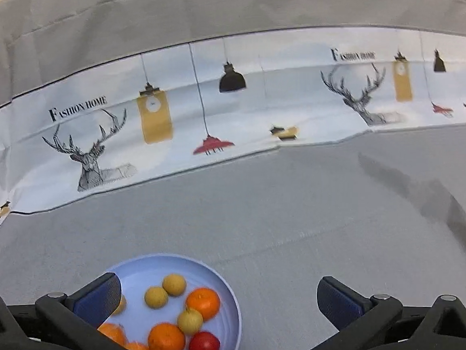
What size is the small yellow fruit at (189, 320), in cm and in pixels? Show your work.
Physical size ≈ 2.5 cm
Edge pixels: (181, 312), (199, 330)
Apparent size = √((199 − 181)² + (330 − 312)²) = 25 px
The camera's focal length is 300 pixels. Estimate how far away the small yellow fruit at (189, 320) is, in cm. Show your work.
Depth = focal length × physical size ÷ apparent size = 300 × 2.5 ÷ 25 = 30.0 cm
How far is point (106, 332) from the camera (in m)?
0.28
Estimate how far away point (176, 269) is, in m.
0.36
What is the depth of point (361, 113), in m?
0.62
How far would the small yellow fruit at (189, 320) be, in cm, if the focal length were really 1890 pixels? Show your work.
Depth = focal length × physical size ÷ apparent size = 1890 × 2.5 ÷ 25 = 189.0 cm
